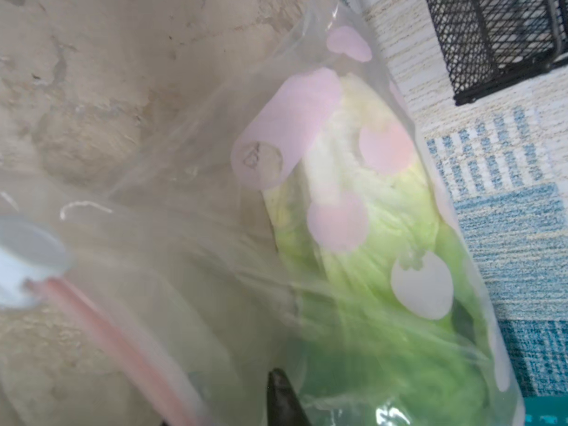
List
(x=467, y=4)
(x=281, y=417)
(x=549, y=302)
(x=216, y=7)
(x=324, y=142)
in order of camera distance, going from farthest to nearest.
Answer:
(x=549, y=302) → (x=467, y=4) → (x=216, y=7) → (x=324, y=142) → (x=281, y=417)

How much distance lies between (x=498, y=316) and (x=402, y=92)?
0.245 meters

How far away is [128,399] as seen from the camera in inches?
4.33

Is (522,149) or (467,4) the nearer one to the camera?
(467,4)

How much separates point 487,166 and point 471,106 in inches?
2.18

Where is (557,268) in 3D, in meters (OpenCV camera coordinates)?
(0.250, 0.048, 0.334)

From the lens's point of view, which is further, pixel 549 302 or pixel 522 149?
pixel 549 302

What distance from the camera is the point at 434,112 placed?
336 mm

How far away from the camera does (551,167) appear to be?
12.29 inches

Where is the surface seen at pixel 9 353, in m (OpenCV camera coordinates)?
(-0.086, 0.041, 0.085)

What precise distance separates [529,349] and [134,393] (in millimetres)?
408

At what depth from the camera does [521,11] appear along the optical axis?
27.3 cm

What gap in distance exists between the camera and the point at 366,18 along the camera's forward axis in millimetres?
332

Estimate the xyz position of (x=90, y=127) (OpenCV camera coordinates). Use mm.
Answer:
(-78, -32, 116)

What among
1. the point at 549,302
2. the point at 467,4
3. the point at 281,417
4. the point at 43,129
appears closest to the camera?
the point at 281,417

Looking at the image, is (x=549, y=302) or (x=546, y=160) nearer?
(x=546, y=160)

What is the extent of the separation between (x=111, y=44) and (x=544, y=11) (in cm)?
30.9

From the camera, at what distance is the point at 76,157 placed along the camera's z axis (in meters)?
0.110

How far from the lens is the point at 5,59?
0.318ft

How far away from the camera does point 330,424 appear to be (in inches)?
5.26

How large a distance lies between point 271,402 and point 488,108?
32.7 centimetres

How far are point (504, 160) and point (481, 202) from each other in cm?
4.2

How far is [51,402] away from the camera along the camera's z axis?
92 millimetres
